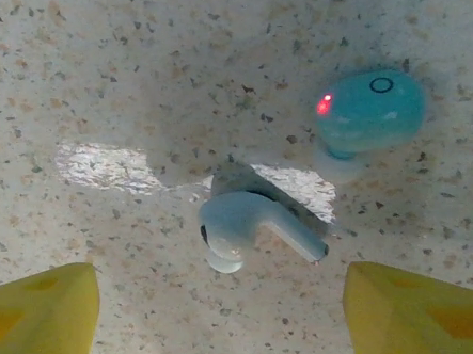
In the camera view, does sliding the white earbud seen at 239,226 away from the teal earbud seen at 369,112 mean moving it left or right? Answer: left
If a marble started at the teal earbud seen at 369,112 and rolled straight toward the right edge of the photo, would it cross the photo's centre line? Answer: no
